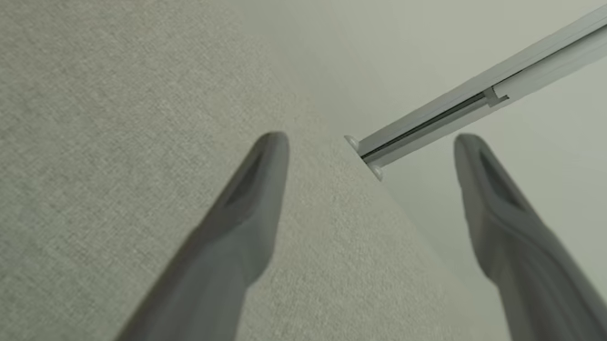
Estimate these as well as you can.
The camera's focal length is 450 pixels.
Pixel 107,146 is at a depth of 23 cm.
Measured from the camera, pixel 510,0 is 59 cm away.
Measured from the camera, the closer of pixel 455,294 and pixel 77,127 is pixel 77,127.
